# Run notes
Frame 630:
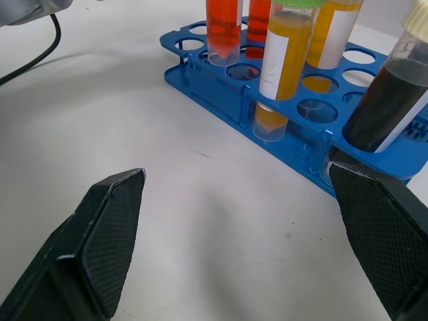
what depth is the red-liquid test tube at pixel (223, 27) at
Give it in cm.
Around 20.5 cm.

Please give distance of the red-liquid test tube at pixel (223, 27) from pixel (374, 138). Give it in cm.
I get 13.4 cm.

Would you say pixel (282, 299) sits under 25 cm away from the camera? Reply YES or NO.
YES.

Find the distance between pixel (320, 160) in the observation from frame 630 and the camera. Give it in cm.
The camera is 18.8 cm from pixel (320, 160) in the observation from frame 630.

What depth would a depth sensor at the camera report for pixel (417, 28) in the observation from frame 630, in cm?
11.6 cm from the camera.

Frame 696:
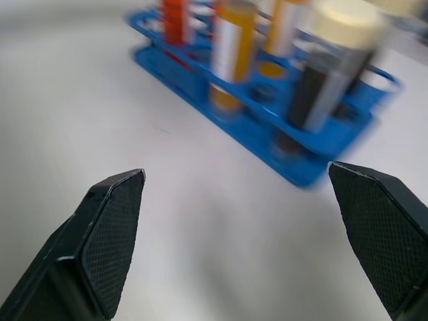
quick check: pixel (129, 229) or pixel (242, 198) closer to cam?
It's pixel (129, 229).

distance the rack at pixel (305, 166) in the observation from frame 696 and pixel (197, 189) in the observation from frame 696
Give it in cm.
It's about 8.8 cm.

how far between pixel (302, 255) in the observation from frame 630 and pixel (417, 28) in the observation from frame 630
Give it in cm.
12.7 cm or so.

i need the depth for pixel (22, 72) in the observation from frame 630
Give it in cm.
Around 28.7 cm.

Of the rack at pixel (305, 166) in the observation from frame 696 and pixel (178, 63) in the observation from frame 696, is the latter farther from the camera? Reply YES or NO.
YES.

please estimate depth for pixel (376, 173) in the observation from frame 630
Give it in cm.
About 7.8 cm.

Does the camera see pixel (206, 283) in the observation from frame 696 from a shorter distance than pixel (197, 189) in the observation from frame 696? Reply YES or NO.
YES.

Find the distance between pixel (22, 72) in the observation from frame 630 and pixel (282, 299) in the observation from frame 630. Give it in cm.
32.9 cm

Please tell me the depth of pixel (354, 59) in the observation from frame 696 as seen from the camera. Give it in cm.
Roughly 14.1 cm.

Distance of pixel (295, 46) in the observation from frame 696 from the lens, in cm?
Pixel (295, 46) in the observation from frame 696 sits about 24.7 cm away.

